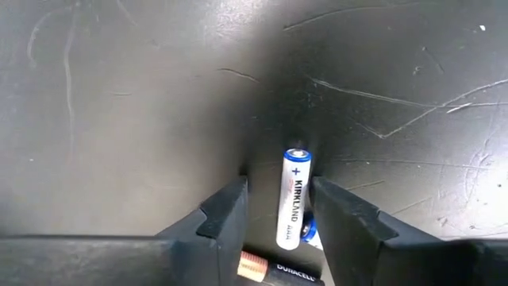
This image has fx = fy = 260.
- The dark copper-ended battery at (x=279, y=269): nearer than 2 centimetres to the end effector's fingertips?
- No
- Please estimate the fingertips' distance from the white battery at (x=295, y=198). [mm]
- Something like 9 millimetres.
